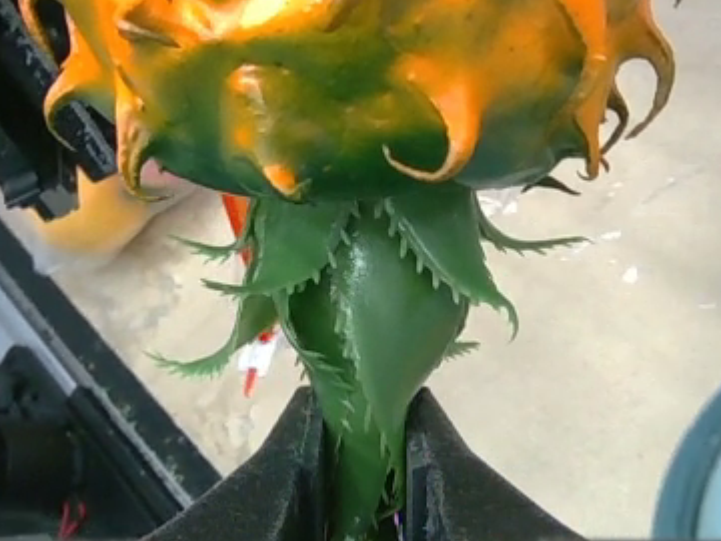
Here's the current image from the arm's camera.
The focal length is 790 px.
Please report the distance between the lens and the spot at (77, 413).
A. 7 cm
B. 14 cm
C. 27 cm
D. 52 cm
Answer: D. 52 cm
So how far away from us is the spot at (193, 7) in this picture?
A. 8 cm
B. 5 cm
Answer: A. 8 cm
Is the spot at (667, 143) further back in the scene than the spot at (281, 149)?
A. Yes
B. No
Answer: A. Yes
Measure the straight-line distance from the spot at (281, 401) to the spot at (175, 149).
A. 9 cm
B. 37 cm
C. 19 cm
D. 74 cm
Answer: B. 37 cm
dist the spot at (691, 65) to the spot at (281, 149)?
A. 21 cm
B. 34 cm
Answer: B. 34 cm
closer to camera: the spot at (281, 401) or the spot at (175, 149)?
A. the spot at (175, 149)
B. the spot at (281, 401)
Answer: A. the spot at (175, 149)
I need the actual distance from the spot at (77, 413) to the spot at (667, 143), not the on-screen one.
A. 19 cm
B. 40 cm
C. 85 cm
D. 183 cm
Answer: B. 40 cm
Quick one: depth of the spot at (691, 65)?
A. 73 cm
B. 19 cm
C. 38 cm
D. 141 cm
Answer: C. 38 cm
